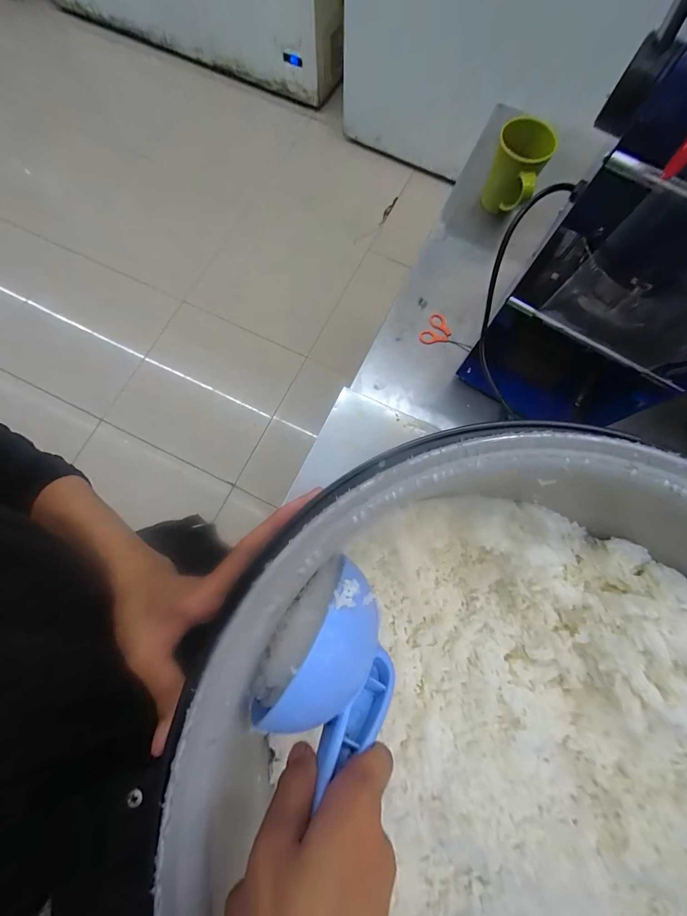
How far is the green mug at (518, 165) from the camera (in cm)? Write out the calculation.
Edge pixels: (534, 117), (502, 214)
Physical size ≈ 16.5 cm
Apparent size = √((534 − 502)² + (214 − 117)²) = 102 px
Focal length ≈ 350 px
Distance from the camera = focal length × physical size ÷ apparent size = 350 × 16.5 ÷ 102 = 56.6 cm
